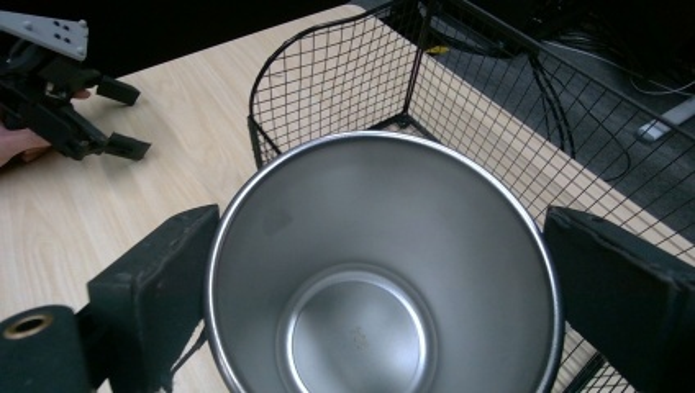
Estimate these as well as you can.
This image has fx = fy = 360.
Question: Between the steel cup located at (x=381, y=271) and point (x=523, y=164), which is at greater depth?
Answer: point (x=523, y=164)

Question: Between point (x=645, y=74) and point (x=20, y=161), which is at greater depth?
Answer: point (x=645, y=74)

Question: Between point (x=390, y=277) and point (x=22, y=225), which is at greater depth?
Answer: point (x=22, y=225)

